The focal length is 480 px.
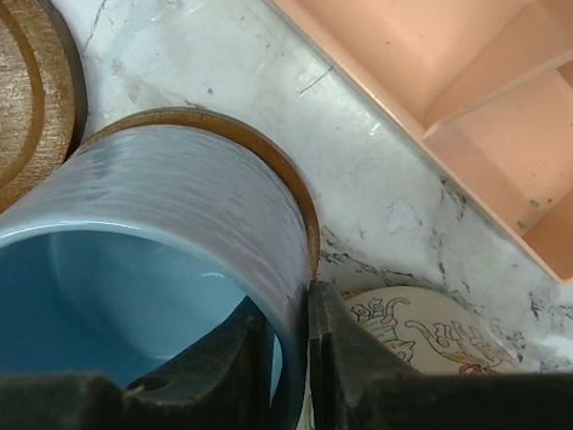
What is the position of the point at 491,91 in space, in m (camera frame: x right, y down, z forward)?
(0.058, -0.035, 0.132)

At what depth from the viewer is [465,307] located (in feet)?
0.727

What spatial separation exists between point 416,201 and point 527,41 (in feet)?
0.272

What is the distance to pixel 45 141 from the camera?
0.590ft

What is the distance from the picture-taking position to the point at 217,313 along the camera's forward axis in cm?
18.7

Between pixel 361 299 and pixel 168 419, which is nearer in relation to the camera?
pixel 168 419

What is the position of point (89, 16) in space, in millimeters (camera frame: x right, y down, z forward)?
(-70, -71, 176)

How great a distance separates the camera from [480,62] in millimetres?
152

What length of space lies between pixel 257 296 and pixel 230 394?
0.125 feet

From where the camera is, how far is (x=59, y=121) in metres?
0.178

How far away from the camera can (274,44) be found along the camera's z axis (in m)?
0.181

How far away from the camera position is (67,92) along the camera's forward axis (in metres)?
0.175

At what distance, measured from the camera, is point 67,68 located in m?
0.172

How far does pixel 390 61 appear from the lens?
0.521 feet

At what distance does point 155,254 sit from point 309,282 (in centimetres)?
6.6

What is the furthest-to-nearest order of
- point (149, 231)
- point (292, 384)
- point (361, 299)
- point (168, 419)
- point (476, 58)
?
point (361, 299) → point (476, 58) → point (292, 384) → point (149, 231) → point (168, 419)

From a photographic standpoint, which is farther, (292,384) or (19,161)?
(19,161)

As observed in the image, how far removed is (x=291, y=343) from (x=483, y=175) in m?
0.127

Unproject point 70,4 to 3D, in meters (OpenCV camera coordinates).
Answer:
(-0.076, -0.075, 0.174)

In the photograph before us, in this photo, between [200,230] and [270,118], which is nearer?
[200,230]

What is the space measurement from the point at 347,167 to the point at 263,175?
0.053 metres

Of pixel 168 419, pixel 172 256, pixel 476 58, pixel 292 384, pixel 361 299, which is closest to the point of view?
pixel 168 419

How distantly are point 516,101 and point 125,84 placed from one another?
0.153 m
